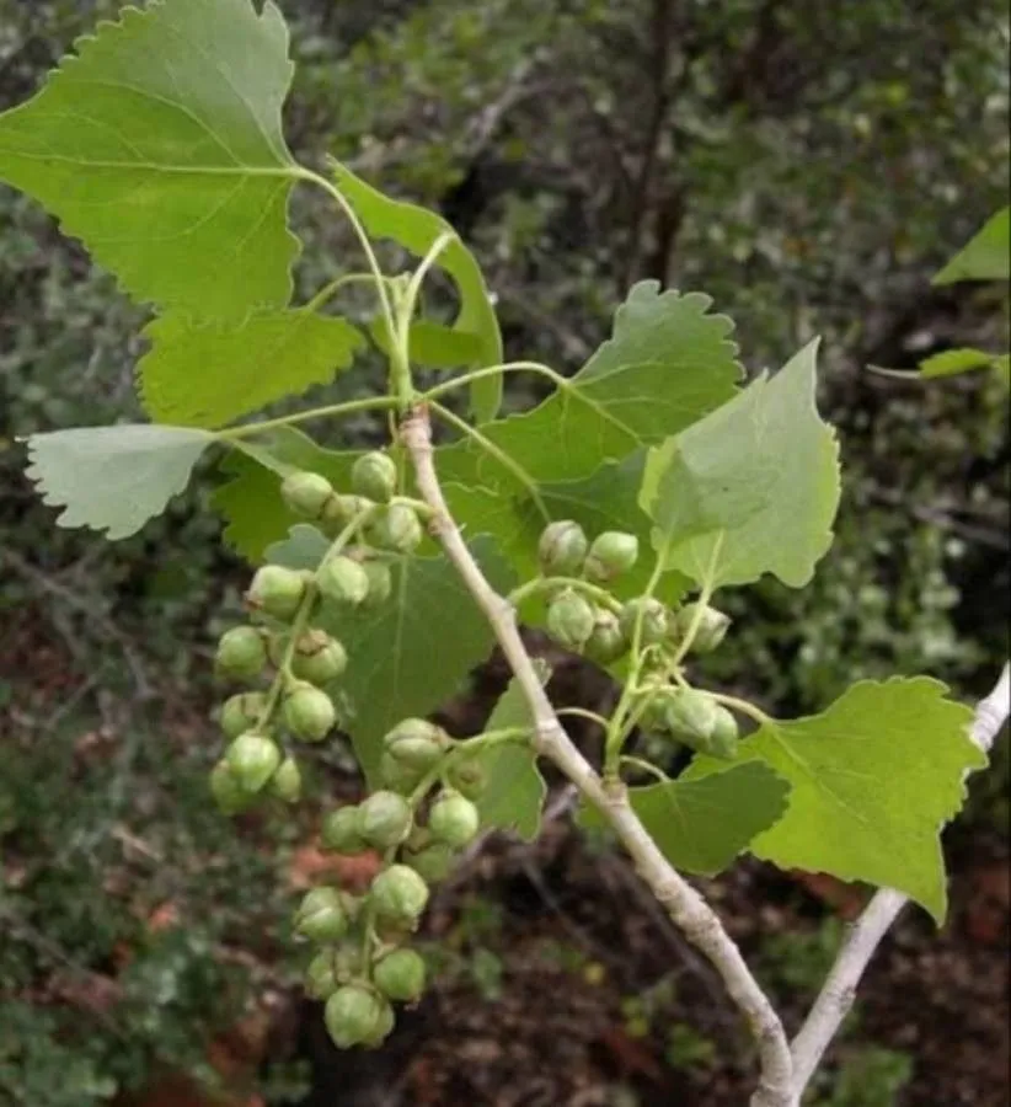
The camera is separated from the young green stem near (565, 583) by 444 mm.
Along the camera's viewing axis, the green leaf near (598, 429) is 506 mm out.
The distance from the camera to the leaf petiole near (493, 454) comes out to 485 mm.
